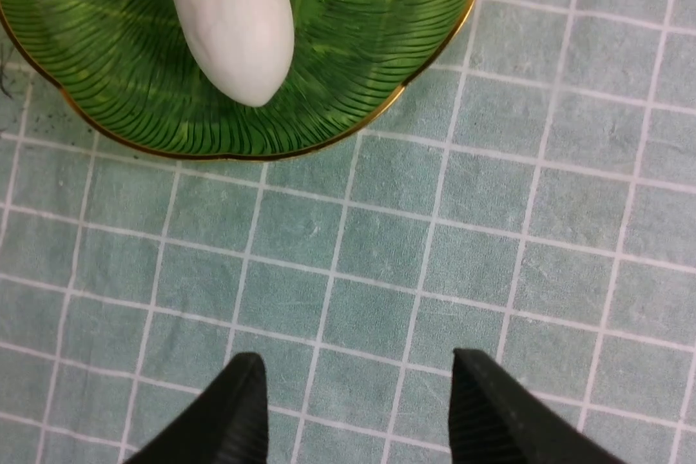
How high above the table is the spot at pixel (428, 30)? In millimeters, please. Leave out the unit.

24

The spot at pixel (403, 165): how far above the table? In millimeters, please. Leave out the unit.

0

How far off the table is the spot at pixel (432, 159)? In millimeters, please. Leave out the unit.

0

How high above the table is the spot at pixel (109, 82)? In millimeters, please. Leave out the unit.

15

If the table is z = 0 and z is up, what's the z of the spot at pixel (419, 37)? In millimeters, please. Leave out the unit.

22

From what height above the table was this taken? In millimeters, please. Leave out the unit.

318

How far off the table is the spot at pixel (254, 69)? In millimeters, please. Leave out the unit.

37

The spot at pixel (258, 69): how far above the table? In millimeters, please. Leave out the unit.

36

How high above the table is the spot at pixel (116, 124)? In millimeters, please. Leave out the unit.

32

